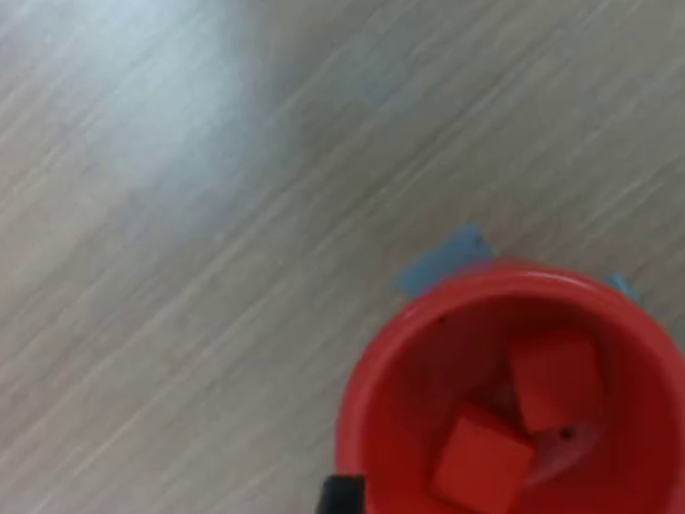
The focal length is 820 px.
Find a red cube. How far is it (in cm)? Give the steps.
Position in the image: (482, 466)
Edge pixels: (463, 506), (503, 422)
Apparent span = √((503 - 463)² + (506 - 422)²) = 93 px
True span ≈ 2.9 cm
Depth = focal length · true span / apparent span = 820 · 2.9 / 93 = 25.6 cm
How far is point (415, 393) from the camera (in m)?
0.281
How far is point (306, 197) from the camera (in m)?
0.281
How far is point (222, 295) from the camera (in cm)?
28.5
